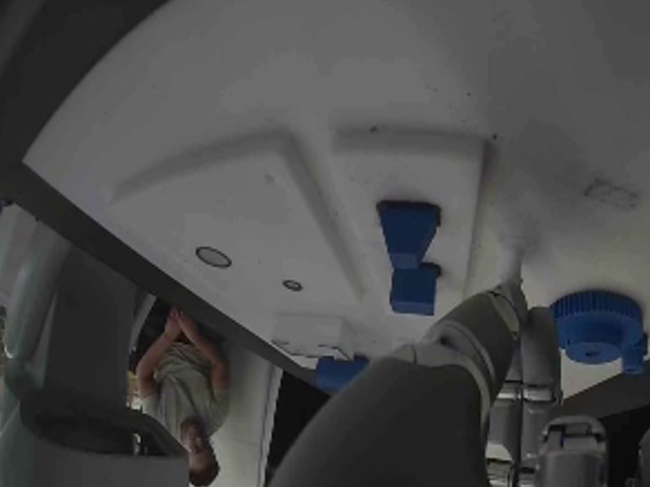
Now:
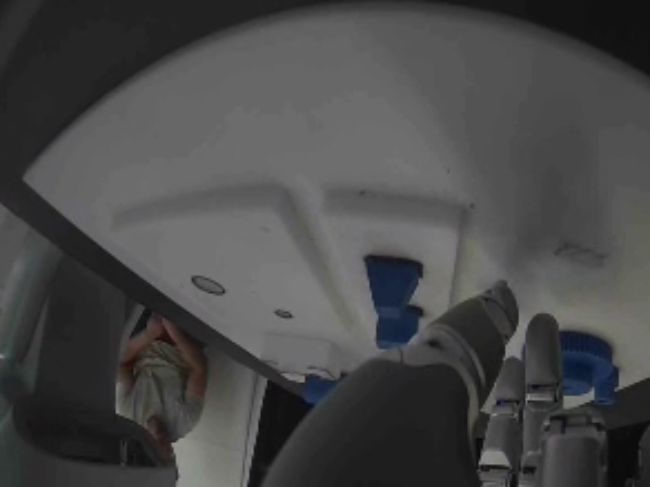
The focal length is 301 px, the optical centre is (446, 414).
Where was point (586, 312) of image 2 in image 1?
[615, 267]
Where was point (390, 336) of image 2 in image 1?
[406, 295]
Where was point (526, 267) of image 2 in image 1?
[552, 213]
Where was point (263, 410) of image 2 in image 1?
[279, 403]
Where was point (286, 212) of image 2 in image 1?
[291, 159]
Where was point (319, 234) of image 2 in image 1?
[327, 186]
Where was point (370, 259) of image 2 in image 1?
[384, 205]
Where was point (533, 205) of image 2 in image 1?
[559, 136]
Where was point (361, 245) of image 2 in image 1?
[374, 190]
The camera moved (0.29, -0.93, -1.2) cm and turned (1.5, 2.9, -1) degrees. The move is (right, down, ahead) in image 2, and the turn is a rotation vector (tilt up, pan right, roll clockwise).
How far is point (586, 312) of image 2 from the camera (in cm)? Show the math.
Same point in image 1: (615, 267)
Lens distortion: too large to triangulate
Estimated depth ≈ 13.6 cm
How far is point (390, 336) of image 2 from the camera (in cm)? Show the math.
Same point in image 1: (406, 295)
Lens distortion: too large to triangulate
Estimated depth ≈ 14.3 cm
